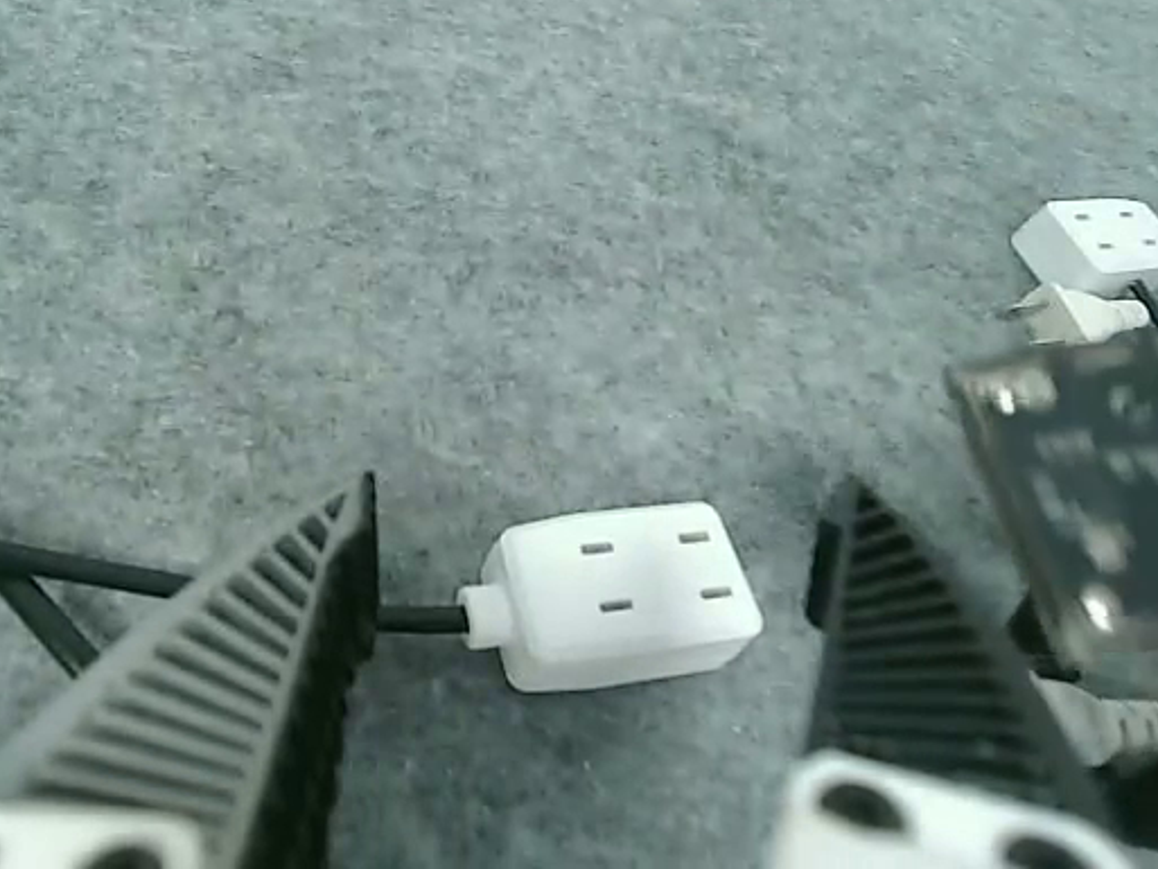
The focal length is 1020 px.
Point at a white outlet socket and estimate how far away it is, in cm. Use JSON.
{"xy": [617, 594], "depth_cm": 19.1}
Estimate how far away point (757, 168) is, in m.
0.320
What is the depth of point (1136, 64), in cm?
43.9
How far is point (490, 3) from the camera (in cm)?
33.8
